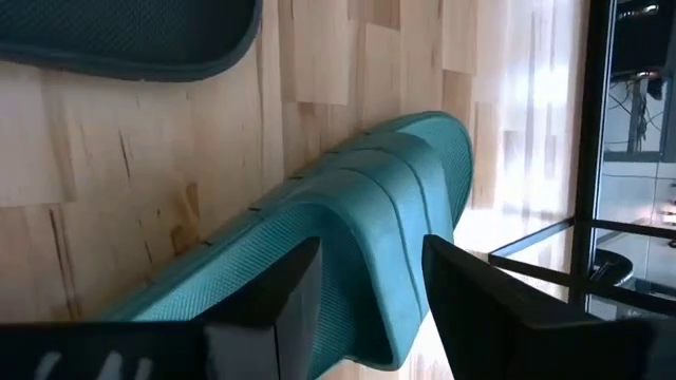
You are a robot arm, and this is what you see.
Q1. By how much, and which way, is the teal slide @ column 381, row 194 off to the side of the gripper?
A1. Probably 0.5 centimetres right.

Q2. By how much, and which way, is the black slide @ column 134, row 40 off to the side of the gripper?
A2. Probably 7.9 centimetres left.

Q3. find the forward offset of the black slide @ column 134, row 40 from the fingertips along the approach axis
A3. The black slide @ column 134, row 40 is 2.4 centimetres ahead.

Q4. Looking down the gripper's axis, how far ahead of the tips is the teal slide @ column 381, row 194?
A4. Roughly 3.8 centimetres.

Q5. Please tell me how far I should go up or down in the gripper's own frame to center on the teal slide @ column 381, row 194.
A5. 0.4 centimetres up.

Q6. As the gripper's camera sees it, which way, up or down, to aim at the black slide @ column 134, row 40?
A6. The answer is up.

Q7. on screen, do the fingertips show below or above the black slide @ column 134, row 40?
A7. The fingertips appear below the black slide @ column 134, row 40 in the photo.

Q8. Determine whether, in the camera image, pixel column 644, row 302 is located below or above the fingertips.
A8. Pixel column 644, row 302 appears below the fingertips in the camera image.

